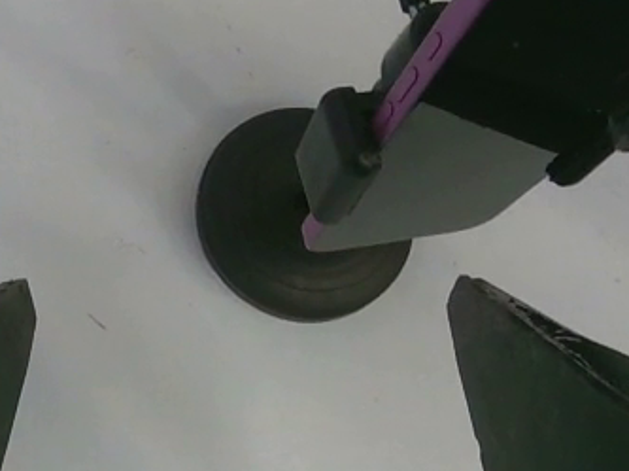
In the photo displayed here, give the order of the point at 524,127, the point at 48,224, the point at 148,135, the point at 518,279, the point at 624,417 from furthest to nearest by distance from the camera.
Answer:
the point at 518,279, the point at 148,135, the point at 48,224, the point at 524,127, the point at 624,417

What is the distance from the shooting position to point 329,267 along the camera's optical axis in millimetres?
367

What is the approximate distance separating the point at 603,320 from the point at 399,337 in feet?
0.389

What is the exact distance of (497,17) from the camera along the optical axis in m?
0.145

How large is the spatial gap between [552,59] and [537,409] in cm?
8.6

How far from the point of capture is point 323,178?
7.81 inches

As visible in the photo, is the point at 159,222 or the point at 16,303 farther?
the point at 159,222

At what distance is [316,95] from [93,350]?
0.598ft

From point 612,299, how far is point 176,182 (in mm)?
247

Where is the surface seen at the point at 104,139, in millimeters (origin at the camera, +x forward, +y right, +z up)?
(372, -109, 50)

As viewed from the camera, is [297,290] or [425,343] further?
[425,343]

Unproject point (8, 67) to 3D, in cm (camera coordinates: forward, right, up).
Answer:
(36.9, -16.0, 8.8)

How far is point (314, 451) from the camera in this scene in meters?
0.356

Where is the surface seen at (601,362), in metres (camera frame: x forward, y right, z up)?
(0.103, 0.038, -0.017)

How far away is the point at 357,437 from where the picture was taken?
0.364 meters

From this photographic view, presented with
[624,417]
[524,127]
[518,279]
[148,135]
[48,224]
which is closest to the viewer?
[624,417]

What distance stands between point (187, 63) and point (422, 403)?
0.216 meters

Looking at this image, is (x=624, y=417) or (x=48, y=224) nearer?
(x=624, y=417)

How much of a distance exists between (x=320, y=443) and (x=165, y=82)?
0.202 metres

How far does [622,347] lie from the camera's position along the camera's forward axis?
0.416 m

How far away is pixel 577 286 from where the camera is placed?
41.9 centimetres

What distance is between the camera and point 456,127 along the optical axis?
187 millimetres

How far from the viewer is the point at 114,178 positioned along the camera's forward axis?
36.7 centimetres
